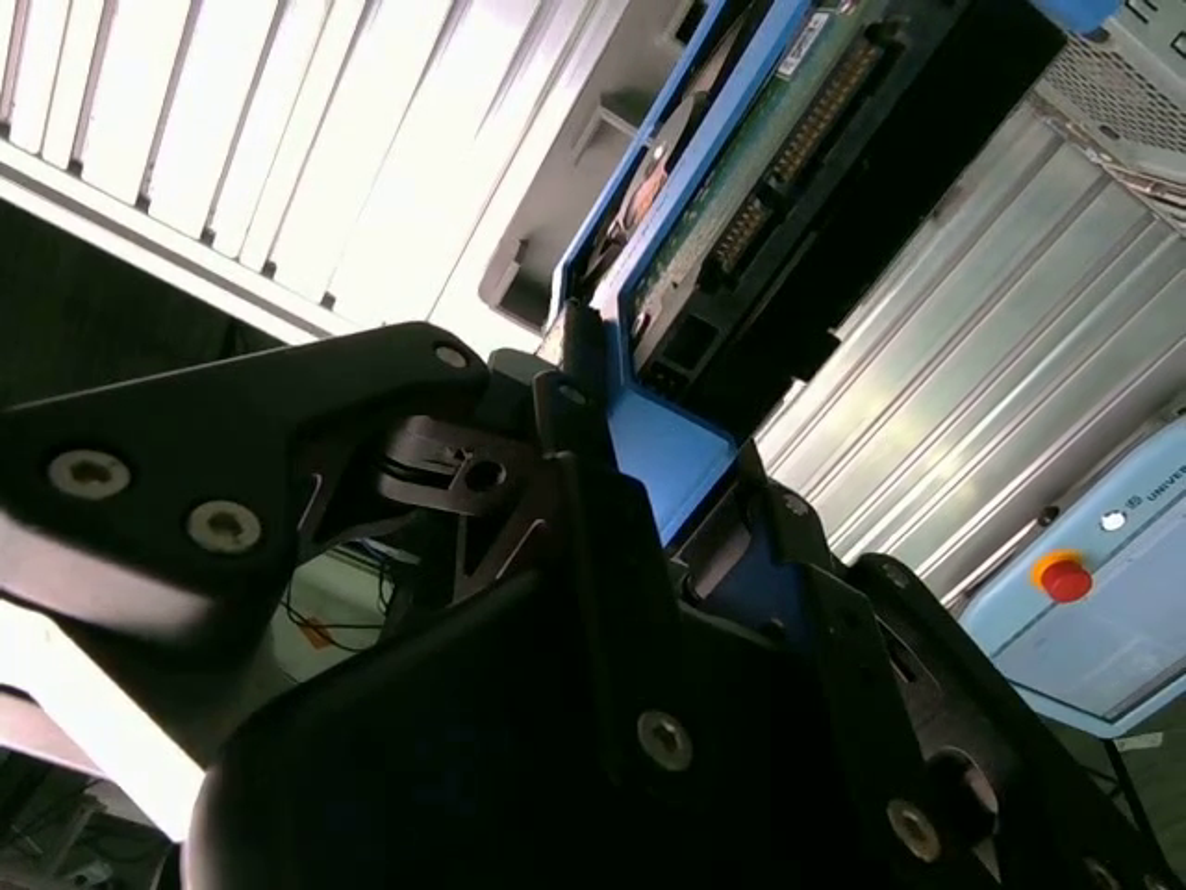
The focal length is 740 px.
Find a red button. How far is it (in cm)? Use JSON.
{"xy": [1062, 579], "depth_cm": 49.5}
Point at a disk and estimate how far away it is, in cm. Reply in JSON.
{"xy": [788, 141], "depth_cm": 11.4}
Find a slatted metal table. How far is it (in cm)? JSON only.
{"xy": [280, 130], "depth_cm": 41.4}
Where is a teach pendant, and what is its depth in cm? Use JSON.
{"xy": [1131, 638], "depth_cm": 56.1}
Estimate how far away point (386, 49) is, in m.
0.39
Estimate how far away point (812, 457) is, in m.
0.52
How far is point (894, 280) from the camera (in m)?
0.45
